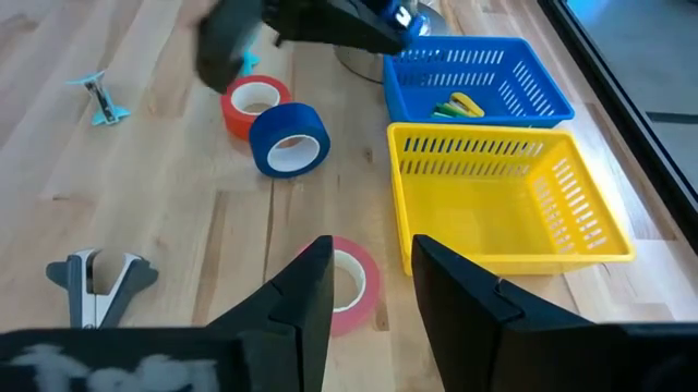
Operator: Tell me which is closer to the gripper's fingertips, the yellow tray located at (495, 190) or the blue roll located at (289, 123).
Robot: blue roll
Operator: Relative to the red tape roll located at (255, 90), tell me if the yellow tray located at (495, 190) is right or left in the image.
Robot: right
Operator: As seen in this image, should the gripper go down or up to line up with the red tape roll located at (255, 90)?
Robot: up
Operator: Would a 20 centimeters advance along the gripper axis move the fingertips beyond the level of the red tape roll located at (255, 90)? (Y/N)
Robot: N
